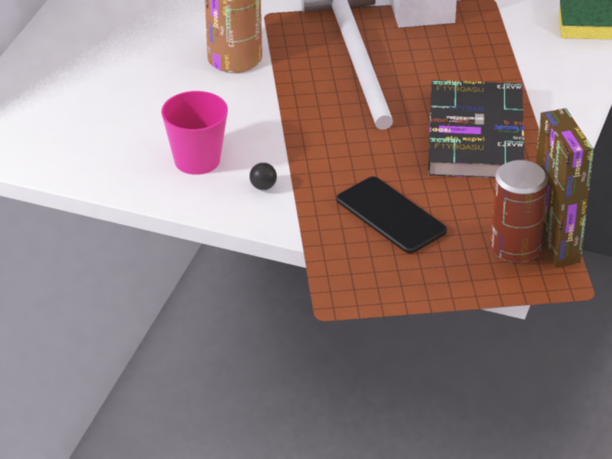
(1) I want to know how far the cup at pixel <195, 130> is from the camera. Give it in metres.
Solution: 2.55 m or so.
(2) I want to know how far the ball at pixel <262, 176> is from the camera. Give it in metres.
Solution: 2.57 m or so.
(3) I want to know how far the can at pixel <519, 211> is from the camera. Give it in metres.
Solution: 2.42 m or so.
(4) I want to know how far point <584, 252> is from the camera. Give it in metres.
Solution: 3.89 m or so.
